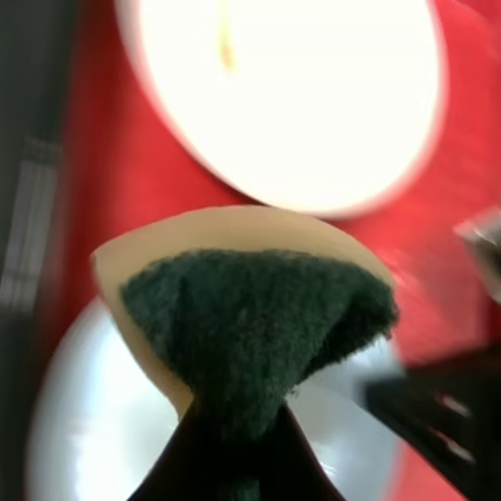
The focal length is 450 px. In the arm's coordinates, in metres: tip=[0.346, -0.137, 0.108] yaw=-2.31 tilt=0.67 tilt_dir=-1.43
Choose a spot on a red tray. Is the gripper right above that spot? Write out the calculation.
Red tray: at (137, 181)
Going straight down, the gripper lands at: (120, 337)
Offset right in the image ≈ 0.006 m
Offset up in the image ≈ 0.069 m
Image right, in the arm's axes = (cos(yaw), sin(yaw)) = (cos(-2.31), sin(-2.31)) = (-0.674, -0.739)
Image up, in the arm's axes = (-sin(yaw), cos(yaw)) = (0.739, -0.674)
Move = offset right × image right + offset up × image up = 0.006 × (-0.674, -0.739) + 0.069 × (0.739, -0.674) = (0.047, -0.051) m
Goal = tip + move = (0.346, -0.137) + (0.047, -0.051) = (0.393, -0.188) m
Length of the move = √(0.047² + (-0.051)²) = 0.069 m
Lined up (within 0.02 m)? 0.069 ≥ 0.02, so no
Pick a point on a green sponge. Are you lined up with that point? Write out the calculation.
Green sponge: at (251, 317)
Going straight down, the gripper lands at: (120, 337)
Offset right in the image ≈ -0.010 m, after correcting for the viewing angle (in raw pixels, the point is right of the landing spot)
Offset up in the image ≈ 0.022 m
Image right, in the arm's axes = (cos(yaw), sin(yaw)) = (cos(-2.31), sin(-2.31)) = (-0.674, -0.739)
Image up, in the arm's axes = (-sin(yaw), cos(yaw)) = (0.739, -0.674)
Move = offset right × image right + offset up × image up = -0.010 × (-0.674, -0.739) + 0.022 × (0.739, -0.674) = (0.023, -0.007) m
Goal = tip + move = (0.346, -0.137) + (0.023, -0.007) = (0.369, -0.144) m
Length of the move = √(0.023² + (-0.007)²) = 0.024 m
Lined up (within 0.02 m)? 0.024 ≥ 0.02, so no
